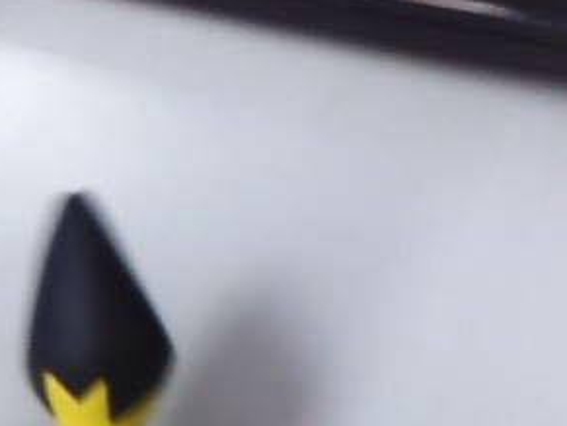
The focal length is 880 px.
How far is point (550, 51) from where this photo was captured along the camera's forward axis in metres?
0.148

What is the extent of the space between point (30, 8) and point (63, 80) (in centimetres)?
2.0

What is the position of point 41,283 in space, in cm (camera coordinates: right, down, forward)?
(-3.2, 0.9, 11.5)

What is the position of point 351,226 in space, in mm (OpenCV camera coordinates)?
(11, 2, 150)

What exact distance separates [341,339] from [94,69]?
0.235ft

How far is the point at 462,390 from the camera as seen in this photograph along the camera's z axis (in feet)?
0.445

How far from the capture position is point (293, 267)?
0.481 feet

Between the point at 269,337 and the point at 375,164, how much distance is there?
37 mm

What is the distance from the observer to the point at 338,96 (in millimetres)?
163

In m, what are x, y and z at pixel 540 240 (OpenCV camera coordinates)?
(0.041, 0.005, 0.147)

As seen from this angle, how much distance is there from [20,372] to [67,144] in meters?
0.044

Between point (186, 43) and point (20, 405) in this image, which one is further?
point (186, 43)

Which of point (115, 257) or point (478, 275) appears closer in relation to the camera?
point (115, 257)

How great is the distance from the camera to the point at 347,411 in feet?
0.441

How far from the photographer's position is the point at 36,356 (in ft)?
0.367

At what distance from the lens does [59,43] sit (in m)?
0.172

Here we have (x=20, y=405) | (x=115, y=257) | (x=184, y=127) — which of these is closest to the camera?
(x=115, y=257)

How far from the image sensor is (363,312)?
0.143 meters

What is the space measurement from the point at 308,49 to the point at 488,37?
34 millimetres

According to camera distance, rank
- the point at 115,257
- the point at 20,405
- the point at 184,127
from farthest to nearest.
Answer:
the point at 184,127
the point at 20,405
the point at 115,257

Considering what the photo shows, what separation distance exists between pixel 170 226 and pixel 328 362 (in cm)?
3.6

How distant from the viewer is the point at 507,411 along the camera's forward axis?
0.439 ft
